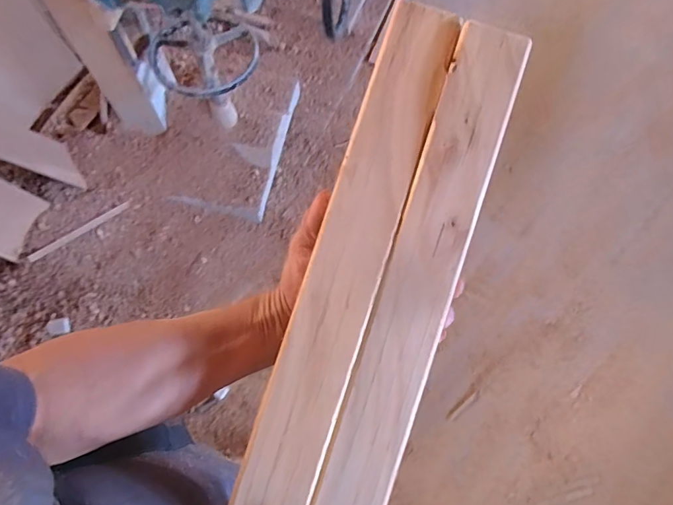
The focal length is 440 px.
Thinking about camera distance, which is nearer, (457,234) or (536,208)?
(457,234)

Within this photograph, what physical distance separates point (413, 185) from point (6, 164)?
1.613 metres

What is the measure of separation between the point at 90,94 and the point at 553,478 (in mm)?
2142

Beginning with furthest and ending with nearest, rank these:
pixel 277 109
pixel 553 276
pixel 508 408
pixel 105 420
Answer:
pixel 277 109, pixel 553 276, pixel 508 408, pixel 105 420

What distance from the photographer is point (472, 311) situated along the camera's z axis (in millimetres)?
1464

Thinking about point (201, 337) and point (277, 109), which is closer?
point (201, 337)

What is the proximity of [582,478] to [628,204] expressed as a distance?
100.4 cm

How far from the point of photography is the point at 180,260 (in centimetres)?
152.6

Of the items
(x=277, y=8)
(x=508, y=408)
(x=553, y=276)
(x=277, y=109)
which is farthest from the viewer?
(x=277, y=8)

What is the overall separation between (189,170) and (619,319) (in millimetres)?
1560

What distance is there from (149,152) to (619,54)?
2020mm

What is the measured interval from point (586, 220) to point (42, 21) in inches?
82.13

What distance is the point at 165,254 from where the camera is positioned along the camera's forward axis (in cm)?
152.4

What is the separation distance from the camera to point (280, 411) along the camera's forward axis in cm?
32.2

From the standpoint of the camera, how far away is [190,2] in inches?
34.13

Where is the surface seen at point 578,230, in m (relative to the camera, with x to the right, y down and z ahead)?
(0.890, -0.078, 1.603)

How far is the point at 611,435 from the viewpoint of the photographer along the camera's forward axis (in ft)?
4.246

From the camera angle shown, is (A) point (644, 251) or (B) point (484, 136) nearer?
(B) point (484, 136)

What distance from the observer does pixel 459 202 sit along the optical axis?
350 mm

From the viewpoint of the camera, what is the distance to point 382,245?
345mm

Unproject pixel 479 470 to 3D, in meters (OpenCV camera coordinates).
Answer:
(0.429, 0.656, 1.259)

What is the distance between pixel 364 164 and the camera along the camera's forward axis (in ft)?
1.176

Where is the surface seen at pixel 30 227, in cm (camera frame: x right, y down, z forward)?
(-97.5, -7.6, 141.5)
